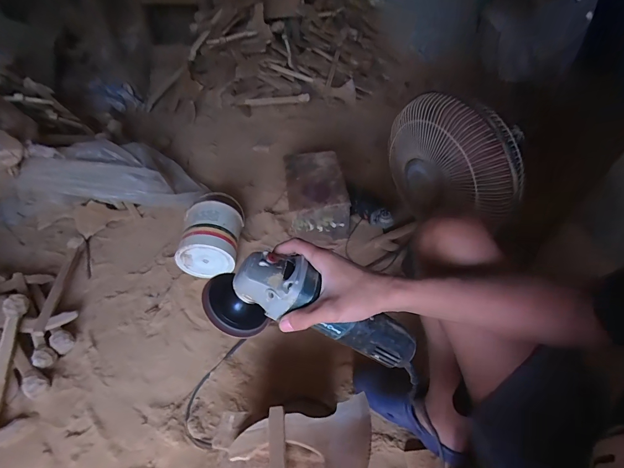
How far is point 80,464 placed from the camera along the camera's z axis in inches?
27.51

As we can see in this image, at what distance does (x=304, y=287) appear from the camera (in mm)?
368

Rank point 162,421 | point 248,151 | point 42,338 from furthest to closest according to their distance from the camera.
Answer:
1. point 248,151
2. point 42,338
3. point 162,421

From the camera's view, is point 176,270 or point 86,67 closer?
point 176,270

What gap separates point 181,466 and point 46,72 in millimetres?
1787

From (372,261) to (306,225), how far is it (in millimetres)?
248

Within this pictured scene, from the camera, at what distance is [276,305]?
1.222 ft

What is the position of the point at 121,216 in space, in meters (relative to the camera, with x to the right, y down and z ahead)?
(-0.714, -0.065, 1.202)

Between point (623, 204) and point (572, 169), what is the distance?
682mm

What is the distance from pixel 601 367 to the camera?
0.342 meters

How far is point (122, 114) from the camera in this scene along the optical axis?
5.550ft

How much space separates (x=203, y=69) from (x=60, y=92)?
0.703 metres

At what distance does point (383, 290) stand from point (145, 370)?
76.1cm

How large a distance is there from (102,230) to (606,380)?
4.509ft

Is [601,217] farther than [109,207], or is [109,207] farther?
[109,207]

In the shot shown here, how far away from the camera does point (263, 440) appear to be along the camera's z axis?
0.543 meters

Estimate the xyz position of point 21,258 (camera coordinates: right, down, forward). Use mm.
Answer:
(-997, 85, 1100)

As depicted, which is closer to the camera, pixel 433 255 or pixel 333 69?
pixel 433 255

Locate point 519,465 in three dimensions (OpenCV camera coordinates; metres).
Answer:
(0.259, 0.289, 0.400)

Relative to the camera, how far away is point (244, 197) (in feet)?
4.346

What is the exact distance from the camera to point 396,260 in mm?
1038

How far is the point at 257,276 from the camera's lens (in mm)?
370

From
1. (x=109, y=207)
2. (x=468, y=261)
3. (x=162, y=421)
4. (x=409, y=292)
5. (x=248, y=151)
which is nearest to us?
(x=409, y=292)
